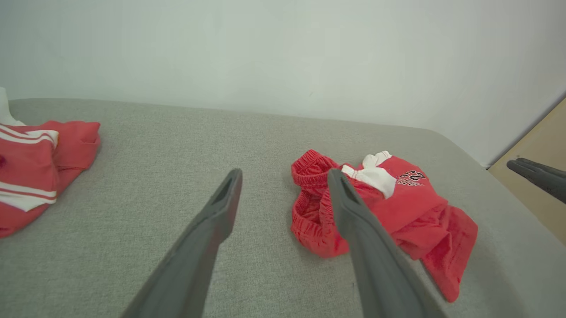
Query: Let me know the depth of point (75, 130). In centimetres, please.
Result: 23.1 cm
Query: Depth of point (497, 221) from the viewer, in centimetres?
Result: 36.1 cm
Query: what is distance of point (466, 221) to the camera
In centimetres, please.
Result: 29.8 cm
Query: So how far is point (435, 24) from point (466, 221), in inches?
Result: 21.3 in
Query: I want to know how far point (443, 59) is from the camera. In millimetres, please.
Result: 643 mm
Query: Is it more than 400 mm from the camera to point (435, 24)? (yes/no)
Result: yes
